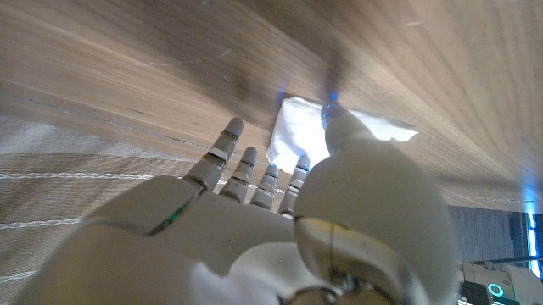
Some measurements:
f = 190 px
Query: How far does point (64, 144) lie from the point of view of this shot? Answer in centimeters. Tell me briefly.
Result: Relative to the camera, point (64, 144) sits at a depth of 49.5 centimeters.
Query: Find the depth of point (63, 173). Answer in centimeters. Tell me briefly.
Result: Point (63, 173) lies at roughly 48.7 centimeters from the camera.
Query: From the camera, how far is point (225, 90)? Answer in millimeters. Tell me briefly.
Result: From the lens, point (225, 90) is about 149 millimeters away.
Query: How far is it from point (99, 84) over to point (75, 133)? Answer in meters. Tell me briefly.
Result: Straight-line distance, point (99, 84) to point (75, 133): 0.487 meters.
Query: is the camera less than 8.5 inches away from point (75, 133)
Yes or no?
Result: No
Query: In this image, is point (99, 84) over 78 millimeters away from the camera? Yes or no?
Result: Yes
